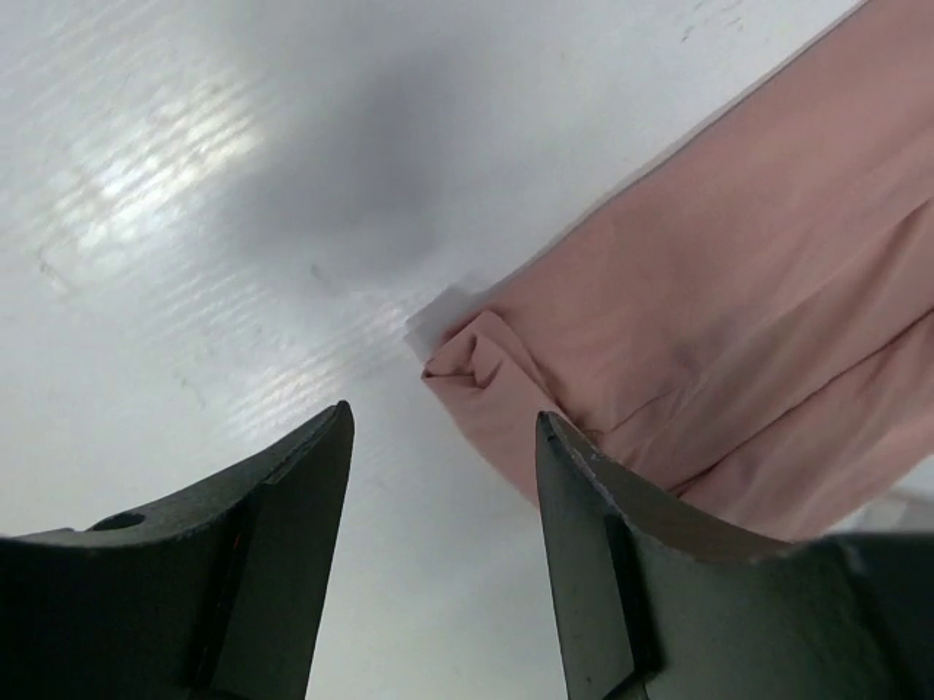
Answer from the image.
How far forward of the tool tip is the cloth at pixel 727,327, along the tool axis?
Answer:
9.8cm
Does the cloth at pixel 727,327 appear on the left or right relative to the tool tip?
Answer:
right
